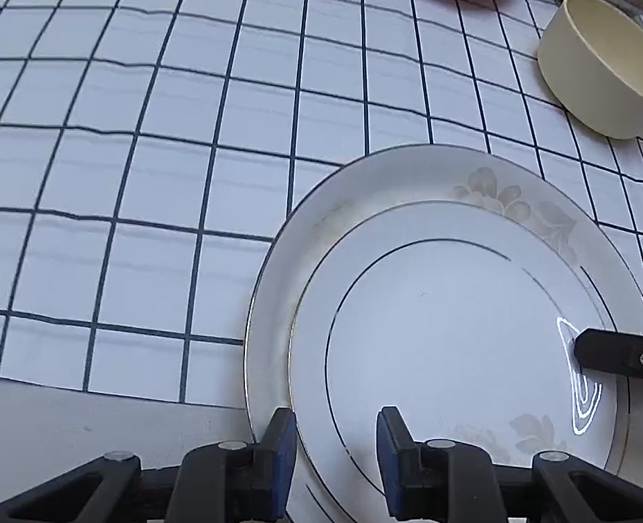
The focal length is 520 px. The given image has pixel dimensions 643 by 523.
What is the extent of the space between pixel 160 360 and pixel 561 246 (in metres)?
0.200

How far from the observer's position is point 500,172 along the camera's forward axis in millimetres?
244

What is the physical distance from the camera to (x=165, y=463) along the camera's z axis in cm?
18.1

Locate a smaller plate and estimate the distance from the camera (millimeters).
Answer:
[454, 348], 217 millimeters

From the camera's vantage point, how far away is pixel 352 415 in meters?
0.191

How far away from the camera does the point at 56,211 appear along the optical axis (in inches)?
8.30

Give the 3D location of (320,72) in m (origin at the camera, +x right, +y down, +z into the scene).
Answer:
(-0.001, -0.109, 0.286)

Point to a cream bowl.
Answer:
(610, 68)

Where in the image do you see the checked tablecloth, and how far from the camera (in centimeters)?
[101,113], 23.8 centimeters

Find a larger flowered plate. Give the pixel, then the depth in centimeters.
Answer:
(488,189), 24.6 centimeters

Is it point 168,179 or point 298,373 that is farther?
point 168,179

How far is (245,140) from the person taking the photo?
0.252 meters

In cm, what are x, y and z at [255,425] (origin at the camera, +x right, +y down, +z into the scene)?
(-2.2, 5.2, 16.0)

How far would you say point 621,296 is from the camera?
0.239 m

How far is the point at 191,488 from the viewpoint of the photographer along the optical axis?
0.081 metres

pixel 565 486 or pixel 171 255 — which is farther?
pixel 171 255

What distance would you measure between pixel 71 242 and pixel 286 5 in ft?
0.667

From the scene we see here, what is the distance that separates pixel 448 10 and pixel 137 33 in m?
0.225

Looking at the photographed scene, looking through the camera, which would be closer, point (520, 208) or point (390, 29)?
point (520, 208)

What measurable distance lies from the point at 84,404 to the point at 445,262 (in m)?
0.166

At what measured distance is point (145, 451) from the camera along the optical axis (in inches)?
7.13
